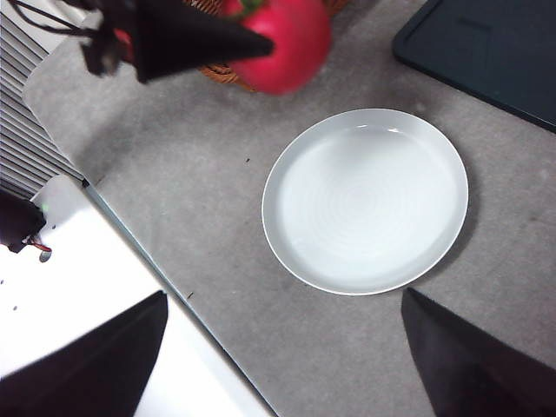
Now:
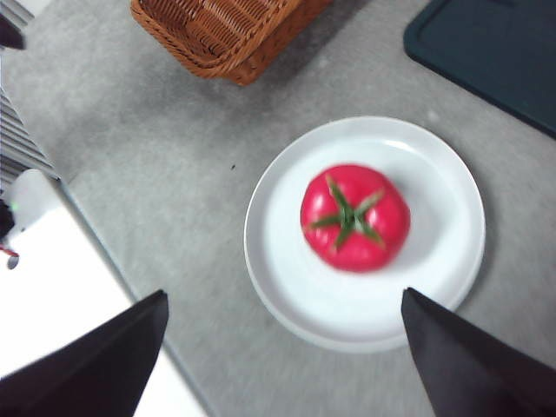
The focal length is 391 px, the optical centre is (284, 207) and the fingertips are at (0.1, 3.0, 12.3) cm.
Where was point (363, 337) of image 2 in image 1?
[371, 289]
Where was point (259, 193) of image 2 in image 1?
[272, 180]
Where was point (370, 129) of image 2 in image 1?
[366, 120]
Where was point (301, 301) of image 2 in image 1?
[315, 267]
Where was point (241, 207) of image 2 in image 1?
[256, 193]
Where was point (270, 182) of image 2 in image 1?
[282, 170]
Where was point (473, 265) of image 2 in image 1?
[460, 224]
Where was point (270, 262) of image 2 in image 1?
[286, 237]
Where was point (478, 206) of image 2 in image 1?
[462, 176]
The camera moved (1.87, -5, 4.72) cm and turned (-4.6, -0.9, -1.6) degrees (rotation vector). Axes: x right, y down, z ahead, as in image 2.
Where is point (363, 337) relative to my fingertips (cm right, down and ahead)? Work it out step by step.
Match in image 1: (371, 289)
Lens distortion: small
Corrected for the turn = (371, 289) rotated by (4.6, 0.9, 1.6) degrees = (374, 259)
Disparity in y = 259 − 337 = -78 px
Pixels from centre = 259 − 207 = 52 px
Depth = (focal length × move down − pixels from centre × move ahead) ÷ disparity = (391 × (-5) − 52 × 4.72) ÷ (-78) = (-1955 − 245.44) ÷ (-78) = -2200.44 ÷ (-78) = 28.2 cm
Right of the camera = (x − centre x) × depth ÷ focal length = (363 − 284) × 28.2 ÷ 391 = 5.7 cm
Down from the camera = (y − centre y) × depth ÷ focal length = (337 − 207) × 28.2 ÷ 391 = 9.4 cm
Offset = (right, down, depth) − fingertips = (5.7, 9.4, 28.2) − (0.1, 3.0, 12.3) = (5.6, 6.4, 15.9) cm
Is that point where the fingertips would close? no
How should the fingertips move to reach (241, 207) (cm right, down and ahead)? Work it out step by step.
Match in image 1: (256, 193)
Lens distortion: small
Corrected for the turn = (256, 193) rotated by (4.6, 0.9, 1.6) degrees = (263, 161)
Disparity in y = 161 − 207 = -46 px
Pixels from centre = 161 − 207 = -46 px
Depth = (focal length × move down − pixels from centre × move ahead) ÷ disparity = (391 × (-5) − (-46) × 4.72) ÷ (-46) = (-1955 − (-217.12)) ÷ (-46) = -1737.88 ÷ (-46) = 37.8 cm
Right of the camera = (x − centre x) × depth ÷ focal length = (241 − 284) × 37.8 ÷ 391 = -4.2 cm
Down from the camera = (y − centre y) × depth ÷ focal length = (207 − 207) × 37.8 ÷ 391 = 0.0 cm
Offset = (right, down, depth) − fingertips = (-4.2, 0.0, 37.8) − (0.1, 3.0, 12.3) = (-4.3, -3.0, 25.5) cm
Is that point where the fingertips would close? no
